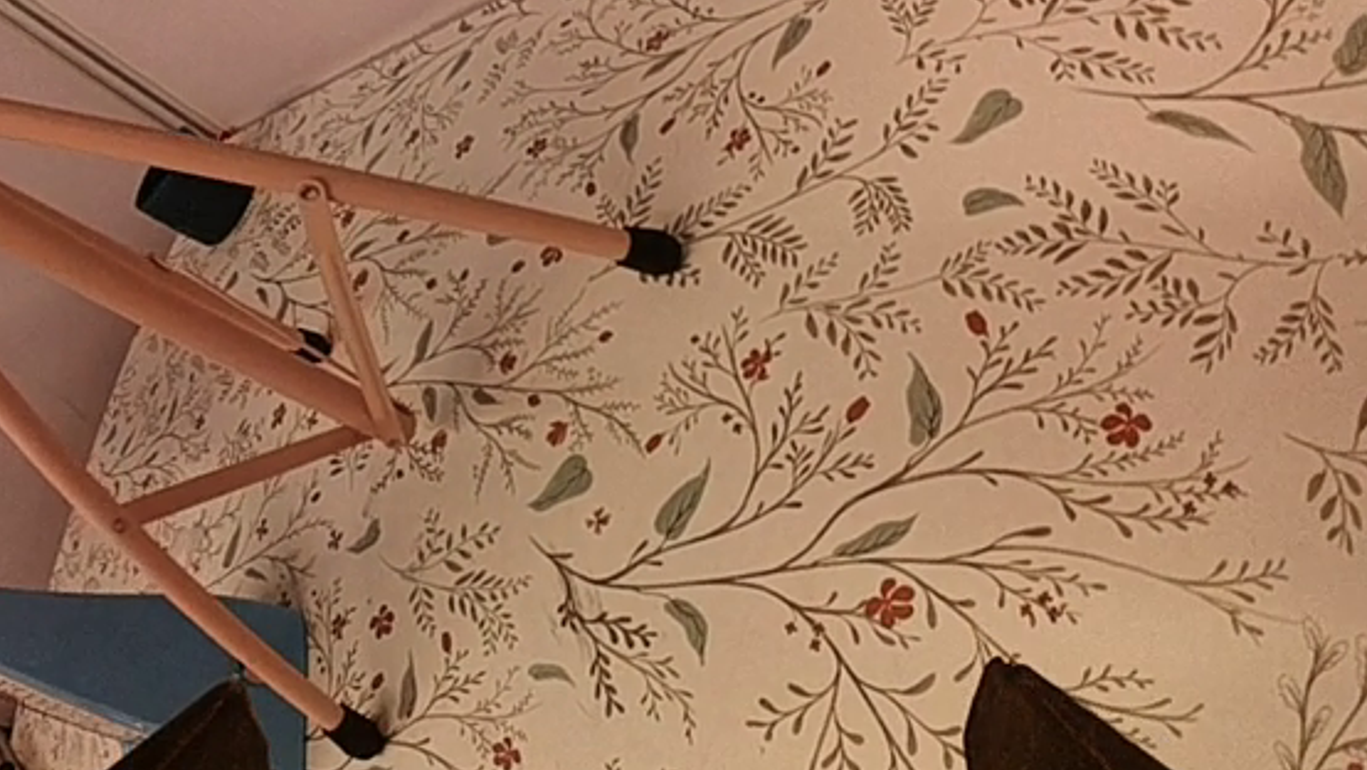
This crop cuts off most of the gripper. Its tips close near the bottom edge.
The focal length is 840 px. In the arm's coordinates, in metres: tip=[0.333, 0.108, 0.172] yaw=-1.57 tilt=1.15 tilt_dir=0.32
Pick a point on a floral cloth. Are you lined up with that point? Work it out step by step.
Floral cloth: at (1010, 117)
Going straight down, the gripper lands at: (963, 747)
Error right in the picture ≈ 0.069 m
Error up in the picture ≈ 0.211 m
Picture right, in the arm's axes = (cos(yaw), sin(yaw)) = (cos(-1.57), sin(-1.57)) = (0.001, -1.000)
Picture up, in the arm's axes = (-sin(yaw), cos(yaw)) = (1.000, 0.001)
Move = error right · picture right + error up · picture up = 0.069 · (0.001, -1.000) + 0.211 · (1.000, 0.001) = (0.211, -0.069) m
Goal = tip + move = (0.333, 0.108) + (0.211, -0.069) = (0.544, 0.039) m
Length of the move = √(0.211² + (-0.069)²) = 0.222 m
Lined up (within 0.02 m)? 0.222 ≥ 0.02, so no
